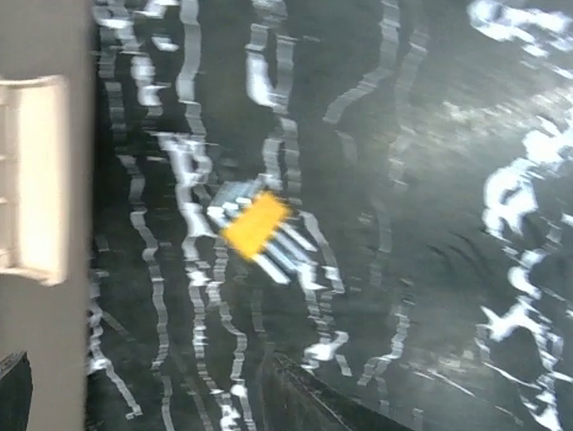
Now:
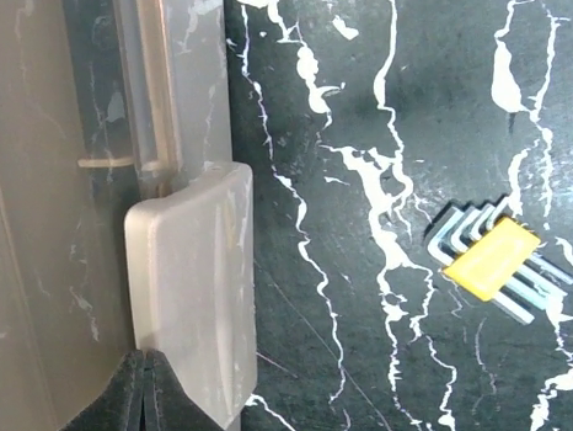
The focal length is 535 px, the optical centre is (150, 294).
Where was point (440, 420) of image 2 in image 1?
[233, 390]
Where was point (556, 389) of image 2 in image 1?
[316, 359]
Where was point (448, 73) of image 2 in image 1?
[224, 76]
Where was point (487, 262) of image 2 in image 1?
[251, 228]
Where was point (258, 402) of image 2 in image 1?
[105, 365]
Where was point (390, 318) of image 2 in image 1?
[194, 283]
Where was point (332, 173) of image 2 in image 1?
[152, 153]
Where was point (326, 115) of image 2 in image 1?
[149, 107]
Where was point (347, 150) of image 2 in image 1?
[161, 135]
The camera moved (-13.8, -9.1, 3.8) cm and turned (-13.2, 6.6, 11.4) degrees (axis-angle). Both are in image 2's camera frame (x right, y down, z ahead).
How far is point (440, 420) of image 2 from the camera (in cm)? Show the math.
In image 1: (233, 390)
Lens distortion: small
With the camera's turn undone = (233, 390) rotated by (13.2, -6.6, -11.4) degrees = (175, 254)
Shift in x = 175 − 440 = -265 px
Pixels from centre = 175 − 150 = 25 px
Depth = (focal length × move right − pixels from centre × move ahead) ÷ shift = (535 × (-13.8) − 25 × 3.8) ÷ (-265) = (-7383 − 95) ÷ (-265) = -7478 ÷ (-265) = 28.2 cm
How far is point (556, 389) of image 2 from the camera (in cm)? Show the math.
In image 1: (316, 359)
Lens distortion: small
With the camera's turn undone = (316, 359) rotated by (13.2, -6.6, -11.4) degrees = (248, 208)
Shift in x = 248 − 556 = -308 px
Pixels from centre = 248 − 150 = 98 px
Depth = (focal length × move right − pixels from centre × move ahead) ÷ shift = (535 × (-13.8) − 98 × 3.8) ÷ (-308) = (-7383 − 372.4) ÷ (-308) = -7755.4 ÷ (-308) = 25.2 cm
